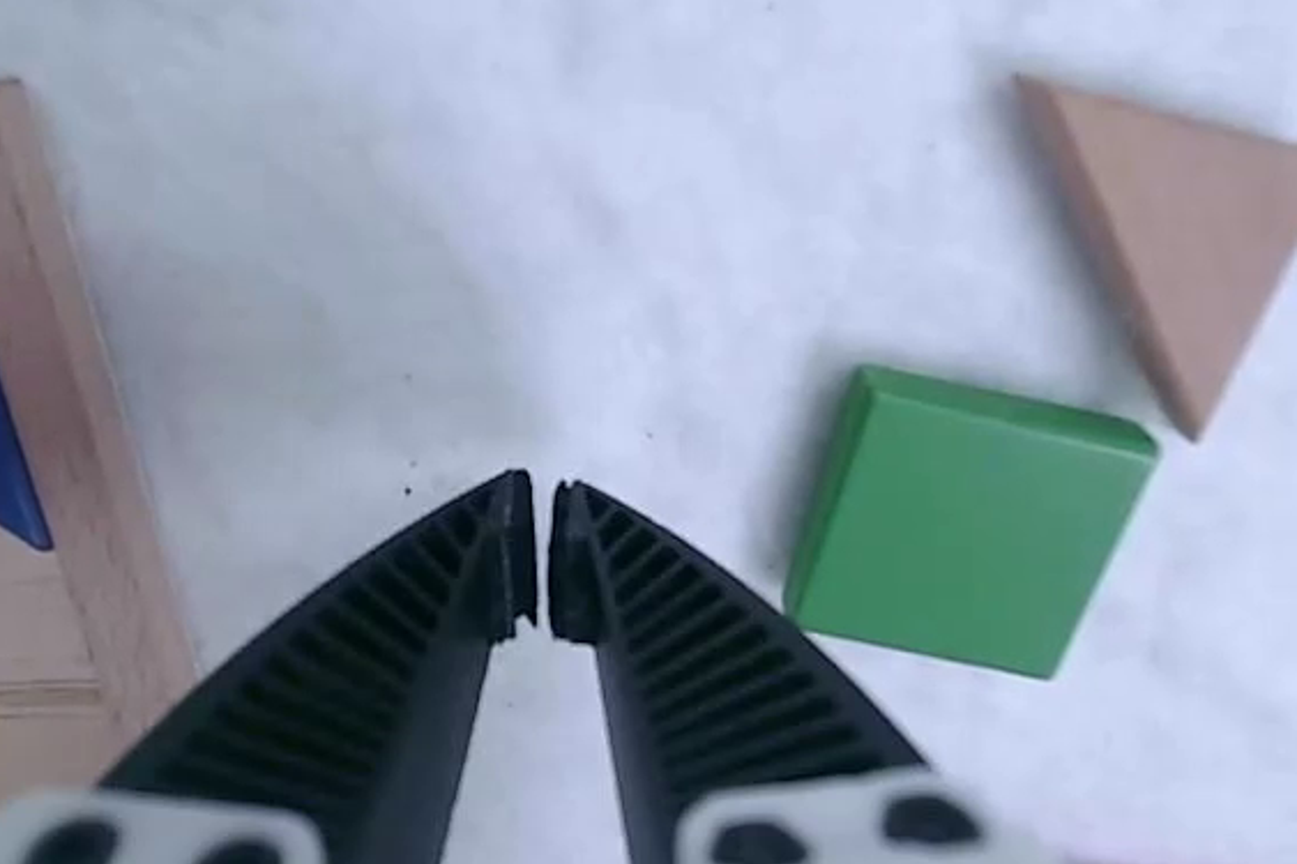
Operator: please estimate depth for the green square located at (x=971, y=521)
Measure in inches. A rough figure will do. Write numbers in words.
Robot: Five inches
Operator: Determine whether the green square located at (x=971, y=521) is wider than 1 inch. True or false?
Robot: True
